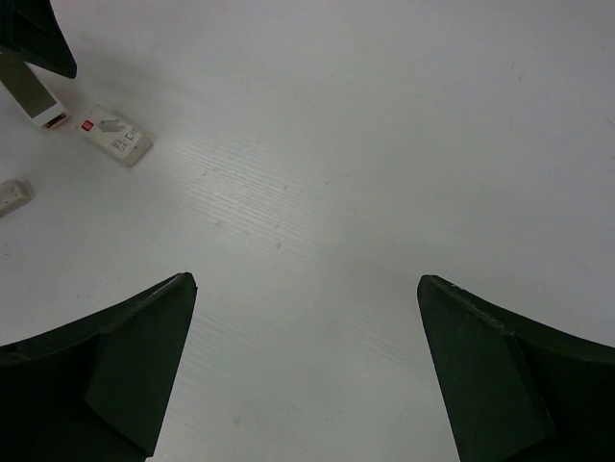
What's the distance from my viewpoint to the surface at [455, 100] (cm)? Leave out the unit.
34.2
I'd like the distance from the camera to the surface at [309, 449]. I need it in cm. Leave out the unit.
26.1
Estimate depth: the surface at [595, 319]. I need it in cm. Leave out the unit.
28.7
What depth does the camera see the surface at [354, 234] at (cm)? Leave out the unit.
30.6
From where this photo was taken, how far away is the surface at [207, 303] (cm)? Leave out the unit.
28.9
